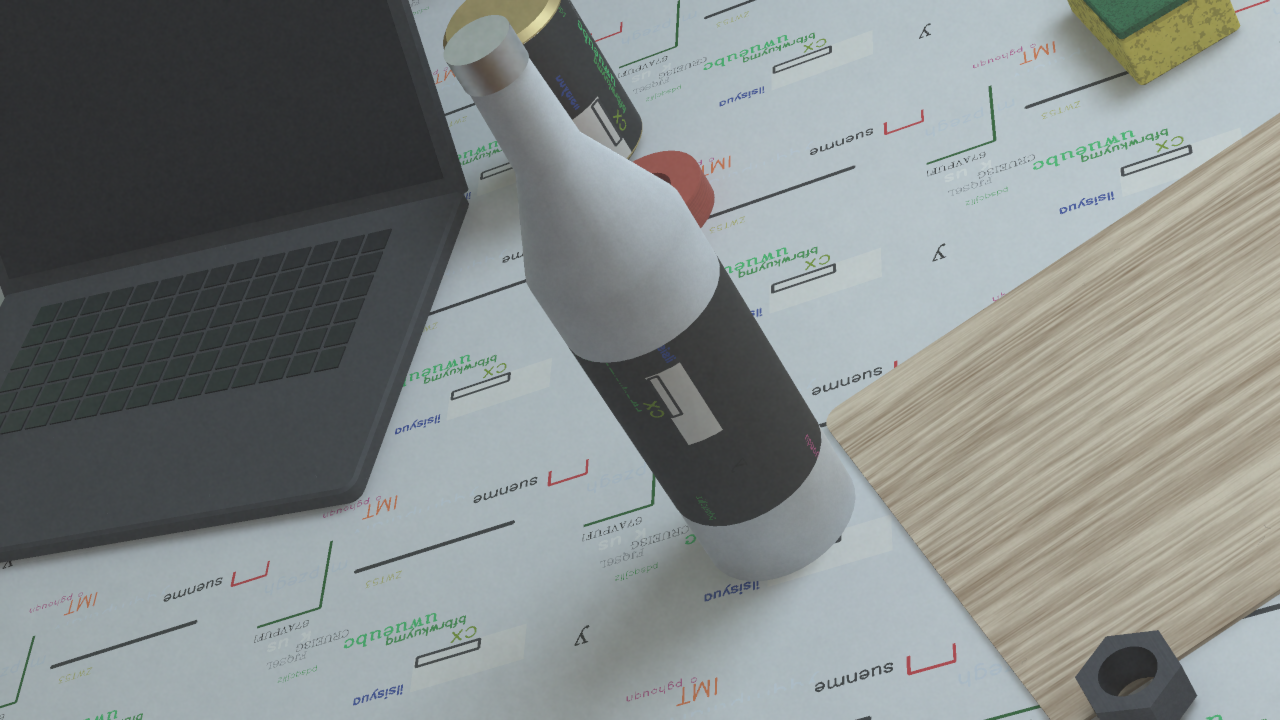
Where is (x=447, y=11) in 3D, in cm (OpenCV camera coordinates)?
(-12.4, -22.5, 173.5)

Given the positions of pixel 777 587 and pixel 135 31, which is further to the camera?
pixel 135 31

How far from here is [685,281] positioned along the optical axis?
3.713 ft

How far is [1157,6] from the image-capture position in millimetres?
1335

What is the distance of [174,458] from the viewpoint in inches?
58.98

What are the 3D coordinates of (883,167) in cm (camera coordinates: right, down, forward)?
(12.8, -10.1, 141.0)

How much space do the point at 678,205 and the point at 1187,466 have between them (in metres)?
0.248

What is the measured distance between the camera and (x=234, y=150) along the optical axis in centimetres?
160.8

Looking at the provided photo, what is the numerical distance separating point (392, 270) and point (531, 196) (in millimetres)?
430

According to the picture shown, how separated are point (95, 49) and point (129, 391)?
217 mm

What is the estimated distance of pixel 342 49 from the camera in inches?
61.27

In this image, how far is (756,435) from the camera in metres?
1.181

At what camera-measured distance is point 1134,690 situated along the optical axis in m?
1.091

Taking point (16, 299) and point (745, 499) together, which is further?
point (16, 299)

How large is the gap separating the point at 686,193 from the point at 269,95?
29.2cm

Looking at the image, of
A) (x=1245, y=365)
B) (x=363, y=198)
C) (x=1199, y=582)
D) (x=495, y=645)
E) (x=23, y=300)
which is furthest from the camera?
(x=23, y=300)

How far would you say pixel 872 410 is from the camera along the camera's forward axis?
1278 mm
